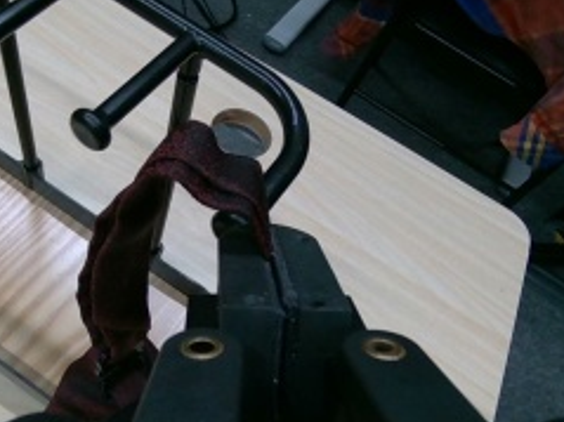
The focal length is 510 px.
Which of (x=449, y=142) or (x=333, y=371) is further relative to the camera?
(x=449, y=142)

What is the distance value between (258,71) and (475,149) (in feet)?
4.56

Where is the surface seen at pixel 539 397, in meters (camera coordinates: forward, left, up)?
(1.134, -0.538, -0.395)

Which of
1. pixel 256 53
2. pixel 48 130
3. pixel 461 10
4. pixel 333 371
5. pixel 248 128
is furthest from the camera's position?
pixel 256 53

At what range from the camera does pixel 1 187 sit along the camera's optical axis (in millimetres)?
304

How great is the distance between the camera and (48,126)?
351 millimetres

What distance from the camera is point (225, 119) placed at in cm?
42.4

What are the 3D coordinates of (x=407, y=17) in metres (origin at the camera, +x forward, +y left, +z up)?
(1.015, -0.230, 0.362)

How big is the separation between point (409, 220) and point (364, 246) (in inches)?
2.05

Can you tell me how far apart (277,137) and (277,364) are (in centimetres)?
34.9

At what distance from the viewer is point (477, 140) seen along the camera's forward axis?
4.832ft

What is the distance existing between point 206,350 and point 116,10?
42.7 centimetres

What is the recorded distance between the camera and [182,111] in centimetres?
18.9

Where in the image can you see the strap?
(126, 246)

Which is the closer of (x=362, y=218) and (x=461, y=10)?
(x=362, y=218)

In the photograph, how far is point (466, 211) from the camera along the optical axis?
446 mm

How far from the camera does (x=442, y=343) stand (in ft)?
1.21

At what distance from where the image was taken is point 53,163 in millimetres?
337
